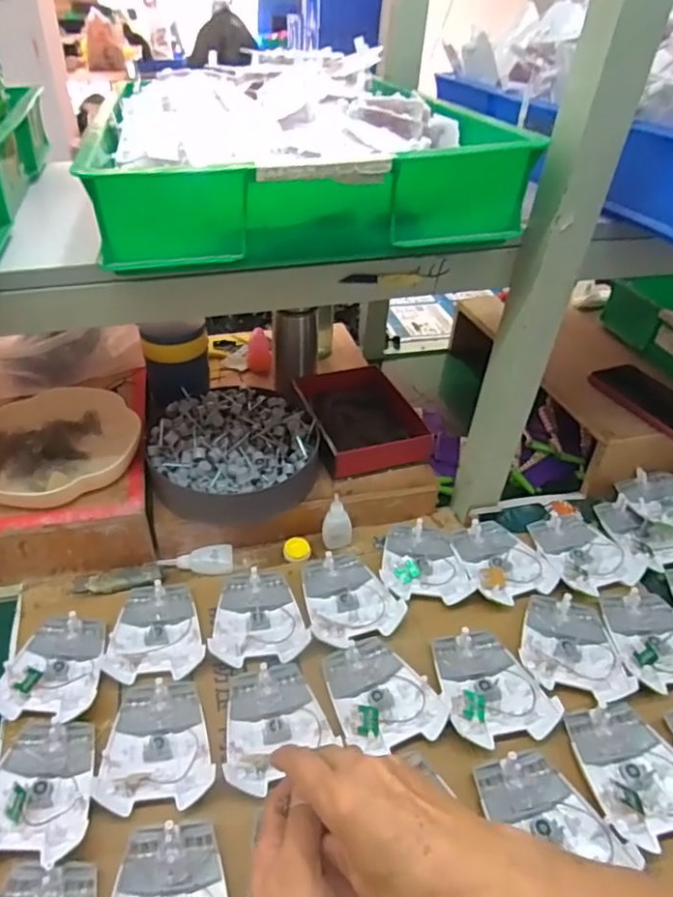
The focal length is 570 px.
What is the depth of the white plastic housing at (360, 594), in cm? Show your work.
Edge pixels: (304, 603), (406, 603)
Real size: about 11.1 cm
Size in the image = 406 - 304 = 102 px
Depth = focal length * real size / size in the image = 570 * 11.1 / 102 = 62.0 cm
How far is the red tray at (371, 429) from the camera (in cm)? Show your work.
Edge pixels: (322, 457), (431, 435)
Real size: about 15.1 cm
Size in the image = sqrt((431 - 322)^2 + (457 - 435)^2) = 111 px
Depth = focal length * real size / size in the image = 570 * 15.1 / 111 = 77.5 cm
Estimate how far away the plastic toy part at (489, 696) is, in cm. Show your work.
Edge pixels: (435, 639), (539, 740)
Real size: about 13.8 cm
Size in the image = sqrt((539 - 435)^2 + (740 - 639)^2) = 145 px
Depth = focal length * real size / size in the image = 570 * 13.8 / 145 = 54.2 cm
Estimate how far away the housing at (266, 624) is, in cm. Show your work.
Edge pixels: (208, 639), (311, 638)
Real size: about 11.1 cm
Size in the image = sqrt((311 - 208)^2 + (639 - 638)^2) = 103 px
Depth = focal length * real size / size in the image = 570 * 11.1 / 103 = 61.4 cm
